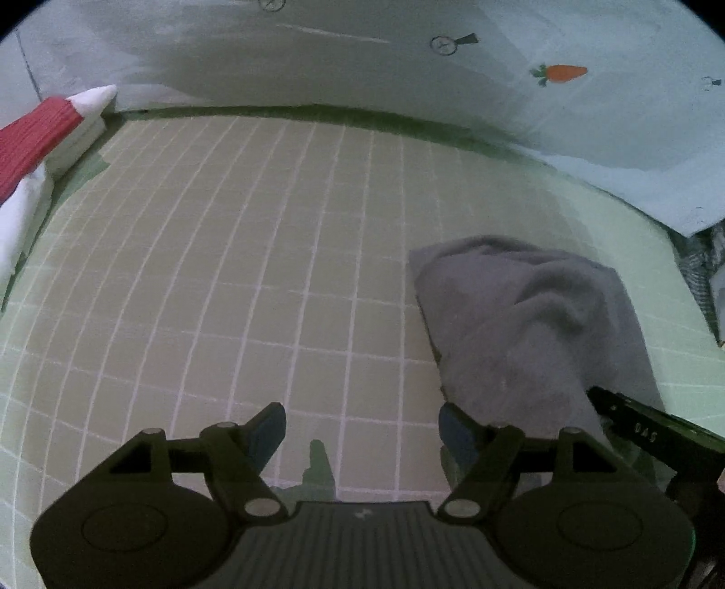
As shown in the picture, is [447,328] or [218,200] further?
[218,200]

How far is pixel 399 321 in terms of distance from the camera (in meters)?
0.257

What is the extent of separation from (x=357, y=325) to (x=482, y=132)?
0.350 m

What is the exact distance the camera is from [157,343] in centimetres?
21.9

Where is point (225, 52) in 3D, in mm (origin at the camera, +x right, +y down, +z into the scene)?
(-170, -336, 285)

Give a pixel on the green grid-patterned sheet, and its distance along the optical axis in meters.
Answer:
[227,272], 0.256 meters

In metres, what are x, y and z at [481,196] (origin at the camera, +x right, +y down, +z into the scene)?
(0.135, -0.151, 0.357)

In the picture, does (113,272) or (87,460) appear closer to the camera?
(87,460)

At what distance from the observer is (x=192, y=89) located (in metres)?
0.340

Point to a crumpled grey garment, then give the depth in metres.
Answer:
[535, 317], 0.192 metres

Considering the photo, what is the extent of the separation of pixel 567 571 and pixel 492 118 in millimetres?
470

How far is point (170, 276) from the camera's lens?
247 mm

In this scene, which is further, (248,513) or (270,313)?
(270,313)

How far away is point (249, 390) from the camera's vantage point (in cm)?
21.5

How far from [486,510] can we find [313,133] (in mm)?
430

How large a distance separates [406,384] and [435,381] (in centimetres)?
2.1

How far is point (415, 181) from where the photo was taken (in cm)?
34.8

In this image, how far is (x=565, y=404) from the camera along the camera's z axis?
0.157m

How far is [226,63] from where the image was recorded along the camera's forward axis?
0.302 m
